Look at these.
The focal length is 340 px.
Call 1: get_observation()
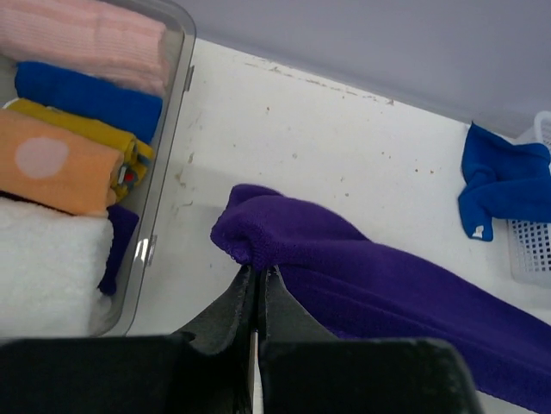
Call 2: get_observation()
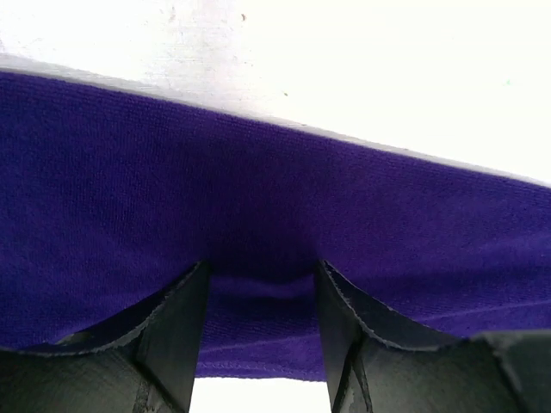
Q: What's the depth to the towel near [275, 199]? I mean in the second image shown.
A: 14.0 cm
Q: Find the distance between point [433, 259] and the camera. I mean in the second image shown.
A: 16.7 cm
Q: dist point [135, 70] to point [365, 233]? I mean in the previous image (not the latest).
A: 40.6 cm
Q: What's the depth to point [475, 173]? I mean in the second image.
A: 14.6 cm
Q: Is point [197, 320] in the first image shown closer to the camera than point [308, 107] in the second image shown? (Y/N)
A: Y
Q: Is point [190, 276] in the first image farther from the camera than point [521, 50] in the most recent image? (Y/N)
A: Y
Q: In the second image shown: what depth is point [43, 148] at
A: 11.9 cm
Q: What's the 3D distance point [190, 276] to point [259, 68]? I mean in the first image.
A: 34.9 cm
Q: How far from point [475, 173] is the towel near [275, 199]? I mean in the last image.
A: 8.9 cm
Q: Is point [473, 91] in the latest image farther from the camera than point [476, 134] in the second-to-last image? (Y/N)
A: N
